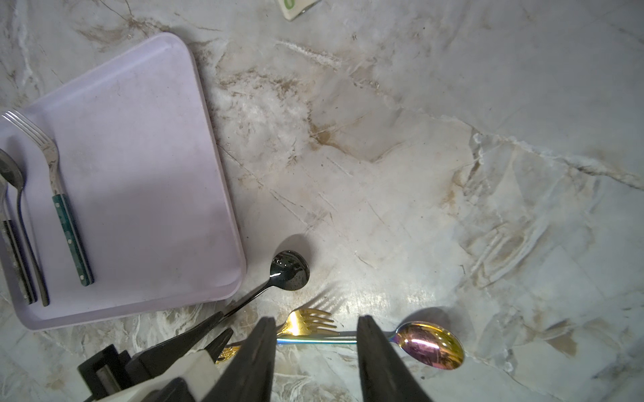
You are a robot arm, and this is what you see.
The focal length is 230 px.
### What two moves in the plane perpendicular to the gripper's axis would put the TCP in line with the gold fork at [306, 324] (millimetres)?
14 mm left / 127 mm down.

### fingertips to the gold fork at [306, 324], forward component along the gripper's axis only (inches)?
Approx. 3.8 in.

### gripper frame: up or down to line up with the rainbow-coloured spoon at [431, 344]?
Down.

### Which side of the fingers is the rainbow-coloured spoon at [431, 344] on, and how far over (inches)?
3.8 in right.

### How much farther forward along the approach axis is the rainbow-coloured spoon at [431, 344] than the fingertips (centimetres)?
Approx. 6.0 cm.

